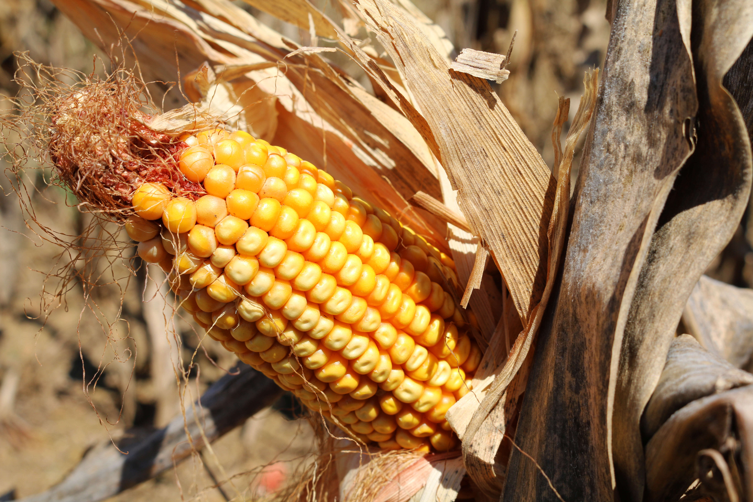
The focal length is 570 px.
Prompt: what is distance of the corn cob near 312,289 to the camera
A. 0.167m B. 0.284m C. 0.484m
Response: A

